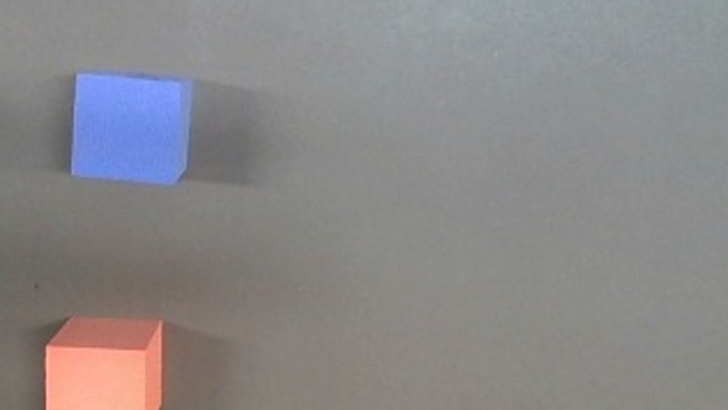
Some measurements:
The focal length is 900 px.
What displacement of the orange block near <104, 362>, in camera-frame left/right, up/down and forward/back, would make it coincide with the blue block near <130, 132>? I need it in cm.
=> right: 2.2 centimeters, up: 13.9 centimeters, back: 3.1 centimeters
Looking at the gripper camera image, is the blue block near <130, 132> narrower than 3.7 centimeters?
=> no
